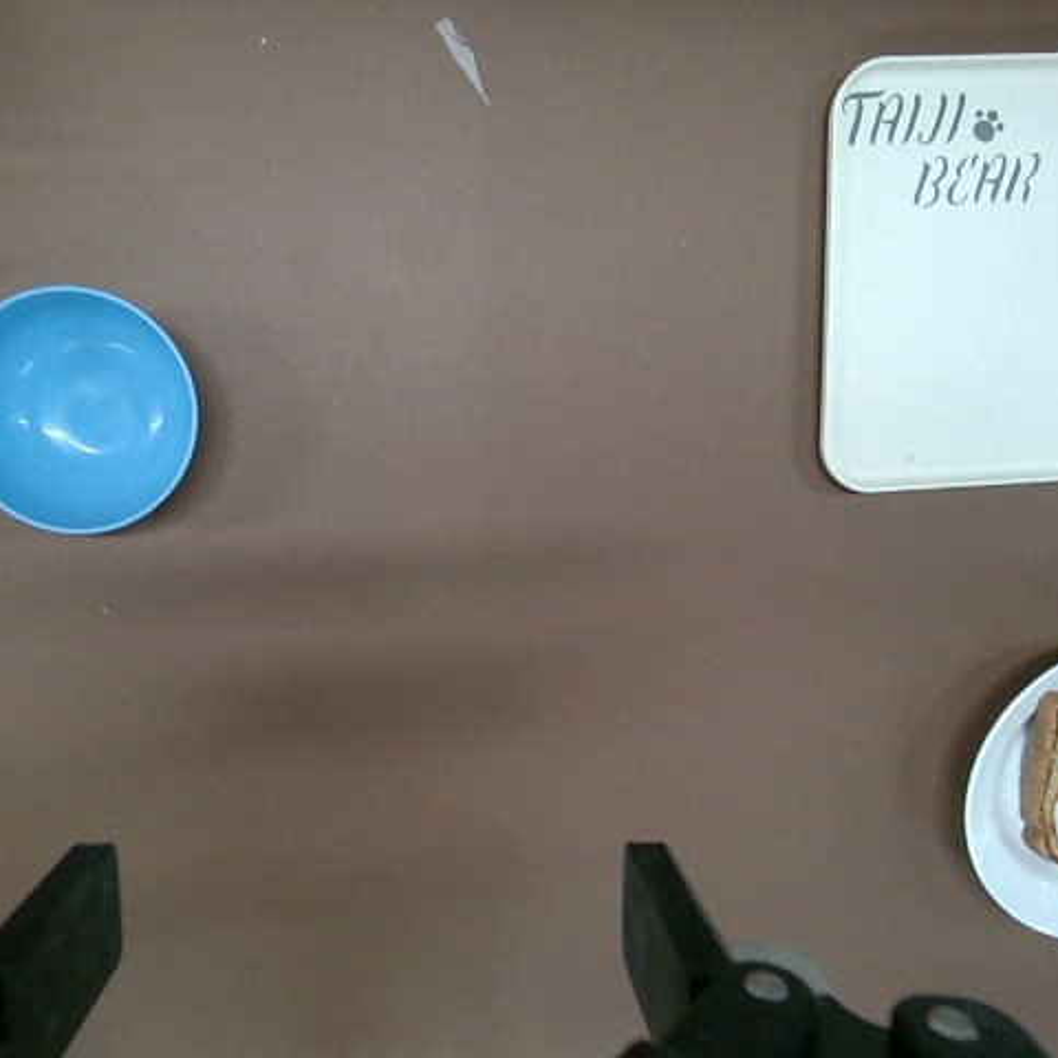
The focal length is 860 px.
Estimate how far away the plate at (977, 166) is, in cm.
53.0
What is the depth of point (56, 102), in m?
0.48
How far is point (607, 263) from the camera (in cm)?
52.1
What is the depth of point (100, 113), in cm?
48.5
